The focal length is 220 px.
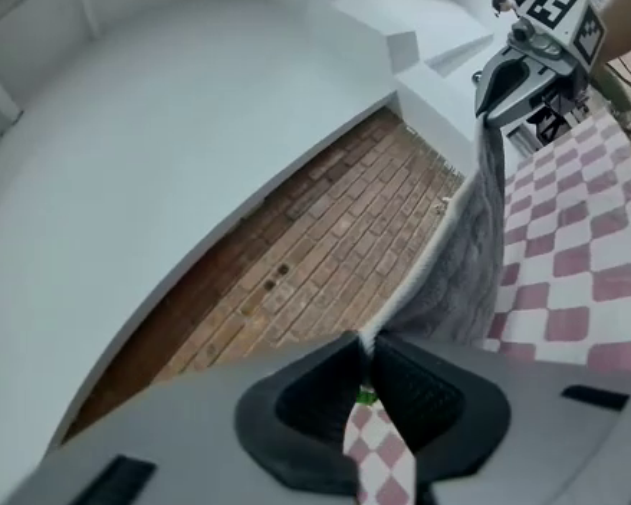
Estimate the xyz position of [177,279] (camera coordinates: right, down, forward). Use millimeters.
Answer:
(-439, 94, 666)

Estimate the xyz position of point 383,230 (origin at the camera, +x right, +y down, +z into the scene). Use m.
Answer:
(0.283, -0.088, 0.881)

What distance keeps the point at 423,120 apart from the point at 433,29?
1.747 metres

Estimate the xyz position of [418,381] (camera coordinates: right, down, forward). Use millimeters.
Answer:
(36, 50, 70)

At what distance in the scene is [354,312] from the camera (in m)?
0.791

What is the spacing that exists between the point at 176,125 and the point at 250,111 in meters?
0.286

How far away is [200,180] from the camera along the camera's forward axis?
0.659 meters

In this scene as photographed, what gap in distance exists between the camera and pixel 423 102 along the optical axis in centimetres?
89.6

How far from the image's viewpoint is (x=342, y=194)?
885 millimetres

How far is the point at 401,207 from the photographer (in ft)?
3.030

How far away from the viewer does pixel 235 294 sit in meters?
0.741

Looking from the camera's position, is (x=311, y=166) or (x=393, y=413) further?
(x=311, y=166)

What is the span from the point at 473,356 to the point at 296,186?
0.860m

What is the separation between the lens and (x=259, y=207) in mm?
815

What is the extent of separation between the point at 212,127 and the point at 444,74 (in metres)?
2.059

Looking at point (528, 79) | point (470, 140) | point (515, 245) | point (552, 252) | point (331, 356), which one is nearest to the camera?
point (331, 356)

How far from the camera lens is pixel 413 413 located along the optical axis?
77mm

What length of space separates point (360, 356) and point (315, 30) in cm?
157.3

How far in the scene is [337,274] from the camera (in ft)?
2.665

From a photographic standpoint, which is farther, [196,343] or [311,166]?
[311,166]

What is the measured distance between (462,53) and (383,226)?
2.707m

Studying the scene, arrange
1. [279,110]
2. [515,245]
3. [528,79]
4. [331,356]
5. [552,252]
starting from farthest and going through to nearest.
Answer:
[279,110] → [515,245] → [552,252] → [528,79] → [331,356]
